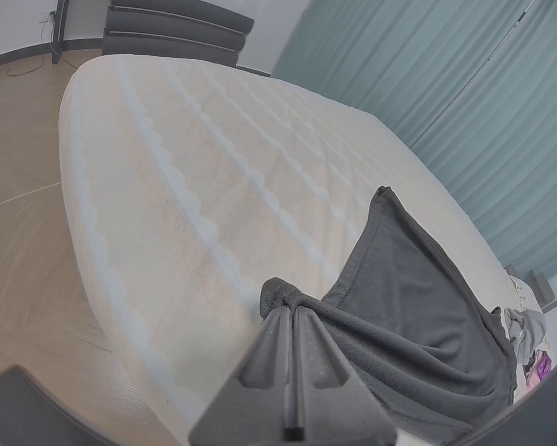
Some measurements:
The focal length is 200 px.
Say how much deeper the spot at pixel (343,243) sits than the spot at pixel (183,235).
0.074 meters.
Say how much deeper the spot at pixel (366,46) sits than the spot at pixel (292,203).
0.969 meters.
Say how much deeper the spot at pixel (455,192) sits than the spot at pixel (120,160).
1.002 meters.
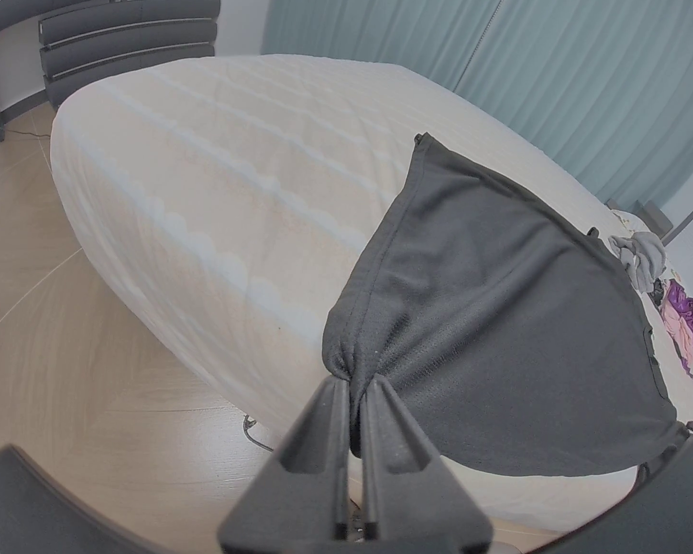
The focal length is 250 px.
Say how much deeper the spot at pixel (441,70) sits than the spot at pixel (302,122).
0.887 meters.
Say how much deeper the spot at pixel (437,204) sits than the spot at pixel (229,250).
0.088 meters.
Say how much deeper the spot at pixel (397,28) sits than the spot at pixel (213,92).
0.828 meters.
